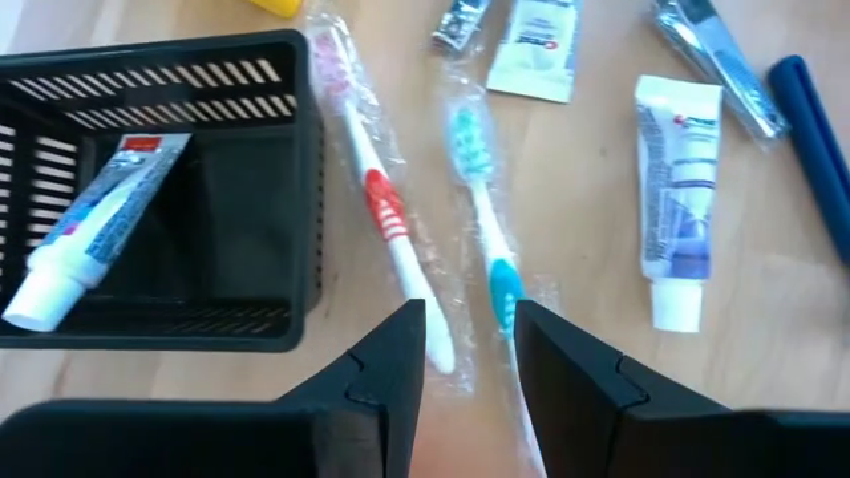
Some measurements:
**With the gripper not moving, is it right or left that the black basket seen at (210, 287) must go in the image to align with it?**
Right

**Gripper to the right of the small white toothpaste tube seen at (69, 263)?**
Yes

